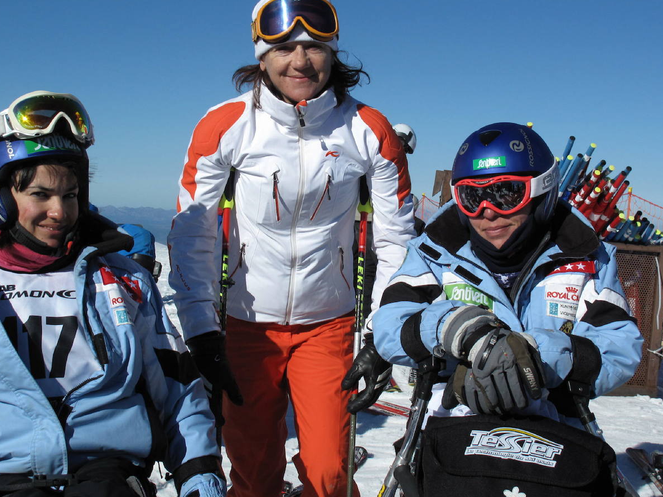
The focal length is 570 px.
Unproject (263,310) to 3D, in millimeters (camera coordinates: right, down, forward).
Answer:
(-336, 304, 2812)

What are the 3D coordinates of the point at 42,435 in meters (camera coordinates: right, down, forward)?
(-0.89, 0.58, 1.76)

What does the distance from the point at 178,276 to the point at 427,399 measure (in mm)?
1282

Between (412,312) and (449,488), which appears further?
(412,312)

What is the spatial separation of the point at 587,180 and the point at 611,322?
3.96m

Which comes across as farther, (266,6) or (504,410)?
(266,6)

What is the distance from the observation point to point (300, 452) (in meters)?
2.80

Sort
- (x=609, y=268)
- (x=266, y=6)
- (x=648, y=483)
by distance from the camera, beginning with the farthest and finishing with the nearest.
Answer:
(x=648, y=483), (x=266, y=6), (x=609, y=268)

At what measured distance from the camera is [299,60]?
2.62 m

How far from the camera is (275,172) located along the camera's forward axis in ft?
8.70

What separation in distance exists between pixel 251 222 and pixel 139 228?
3066 mm

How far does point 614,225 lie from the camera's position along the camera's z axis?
226 inches

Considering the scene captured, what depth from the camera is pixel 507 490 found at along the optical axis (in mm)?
1714

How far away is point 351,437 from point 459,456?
963 mm

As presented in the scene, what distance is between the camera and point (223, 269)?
2.81 m

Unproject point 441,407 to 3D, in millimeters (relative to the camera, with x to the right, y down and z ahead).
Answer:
(451, 647, 2335)

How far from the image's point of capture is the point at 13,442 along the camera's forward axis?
5.76 feet

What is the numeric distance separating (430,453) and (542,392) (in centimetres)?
42

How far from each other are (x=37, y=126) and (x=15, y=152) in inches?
4.7

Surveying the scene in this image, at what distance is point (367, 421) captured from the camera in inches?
202

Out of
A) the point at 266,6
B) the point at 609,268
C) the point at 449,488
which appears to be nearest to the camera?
the point at 449,488

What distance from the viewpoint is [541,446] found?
177 cm

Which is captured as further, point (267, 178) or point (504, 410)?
point (267, 178)
